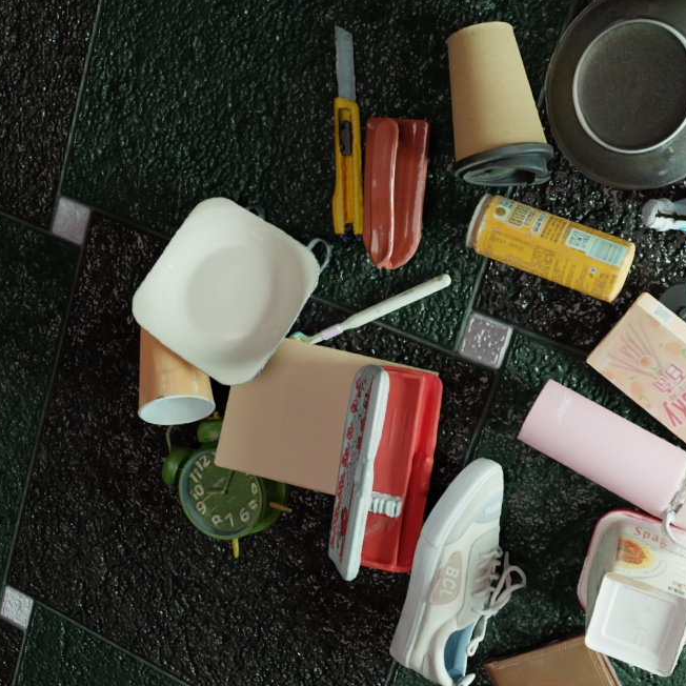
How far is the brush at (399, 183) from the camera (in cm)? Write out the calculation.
Edge pixels: (398, 118), (389, 269)
Real size across the view ≈ 14.5 cm
Size in pixels = √((398 - 389)² + (269 - 118)²) = 151 px
Focal length ≈ 970 px
Distance = focal length × real size / size in pixels = 970 × 14.5 / 151 = 93.1 cm
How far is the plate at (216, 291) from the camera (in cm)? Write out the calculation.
Edge pixels: (275, 226), (185, 361)
Real size across the view ≈ 16.7 cm
Size in pixels = √((275 - 185)² + (361 - 226)²) = 162 px
Distance = focal length × real size / size in pixels = 970 × 16.7 / 162 = 100.0 cm
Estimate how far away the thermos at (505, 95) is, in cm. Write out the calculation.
Edge pixels: (497, 21), (505, 186)
Real size across the view ≈ 15.0 cm
Size in pixels = √((505 - 497)² + (186 - 21)²) = 165 px
Distance = focal length × real size / size in pixels = 970 × 15.0 / 165 = 88.2 cm
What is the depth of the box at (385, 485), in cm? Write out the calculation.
Edge pixels: (385, 366), (354, 579)
Real size across the view ≈ 20.6 cm
Size in pixels = √((385 - 354)² + (579 - 366)²) = 215 px
Distance = focal length × real size / size in pixels = 970 × 20.6 / 215 = 92.9 cm
